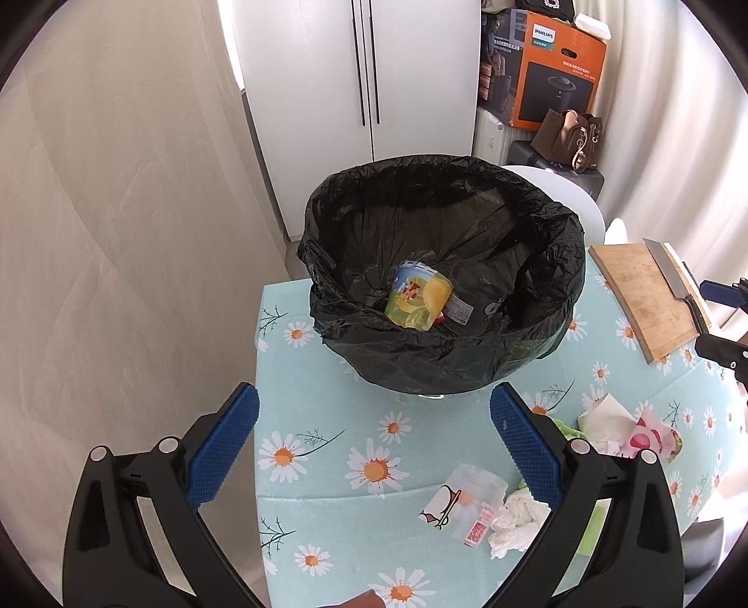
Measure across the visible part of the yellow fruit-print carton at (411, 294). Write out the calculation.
Real span ≈ 6.1 cm
Opposite edges: (391, 285), (442, 309)
Span in pixels = √((442 - 391)² + (309 - 285)²) = 56 px
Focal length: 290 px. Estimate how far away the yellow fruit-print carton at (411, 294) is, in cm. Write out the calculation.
Distance = focal length × real span / span in pixels = 290 × 6.1 / 56 = 31.6 cm
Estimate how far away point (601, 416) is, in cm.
23.7
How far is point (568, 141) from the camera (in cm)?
74.3
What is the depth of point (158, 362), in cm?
38.2
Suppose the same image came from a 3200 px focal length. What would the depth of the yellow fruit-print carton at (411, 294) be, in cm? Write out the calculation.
Distance = focal length × real span / span in pixels = 3200 × 6.1 / 56 = 348.6 cm
